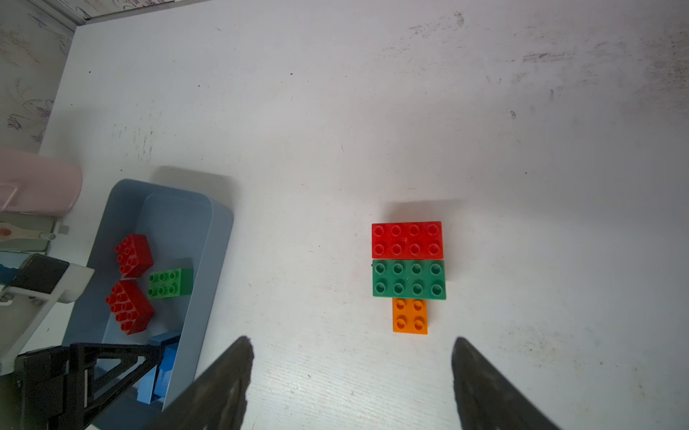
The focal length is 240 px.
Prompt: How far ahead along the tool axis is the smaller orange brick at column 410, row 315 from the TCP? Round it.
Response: 10 cm

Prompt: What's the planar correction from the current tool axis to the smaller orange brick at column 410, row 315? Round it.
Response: 6 cm right, 9 cm down

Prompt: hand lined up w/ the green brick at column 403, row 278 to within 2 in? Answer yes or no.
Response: No

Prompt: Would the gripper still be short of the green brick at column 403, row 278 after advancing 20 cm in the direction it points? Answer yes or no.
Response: No

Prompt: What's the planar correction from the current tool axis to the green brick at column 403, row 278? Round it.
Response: 5 cm right, 6 cm down

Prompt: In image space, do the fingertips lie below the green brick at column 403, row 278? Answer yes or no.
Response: Yes

